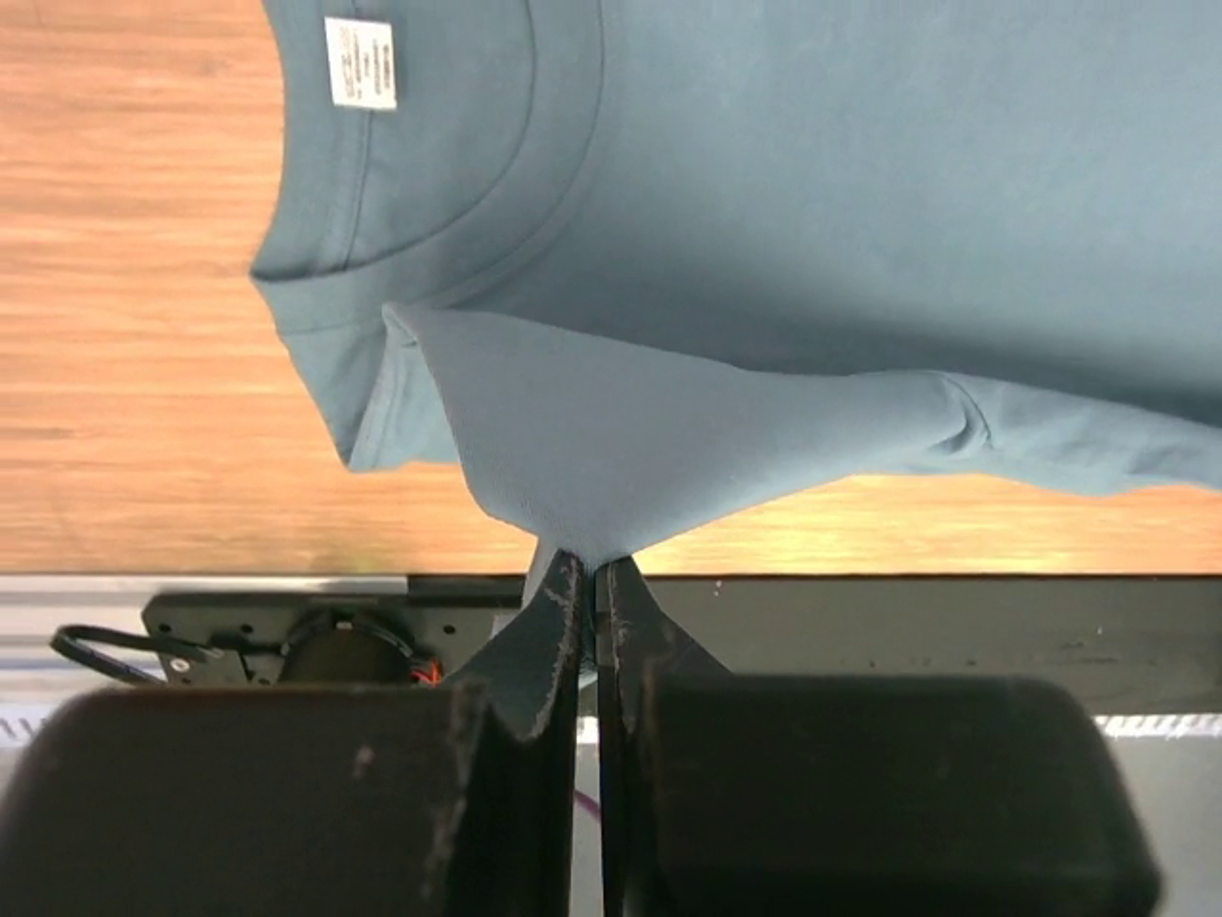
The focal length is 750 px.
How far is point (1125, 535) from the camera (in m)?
0.373
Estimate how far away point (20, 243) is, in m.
0.272
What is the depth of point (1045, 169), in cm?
27.1
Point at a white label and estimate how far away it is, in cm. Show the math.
Position in the image: (358, 46)
Edges: (329, 65), (392, 62)
Size in the image = √((392 - 329)² + (65 - 62)²) = 63 px
Real size ≈ 2.1 cm
Distance from the camera = focal length · real size / size in the image = 750 · 2.1 / 63 = 25.0 cm
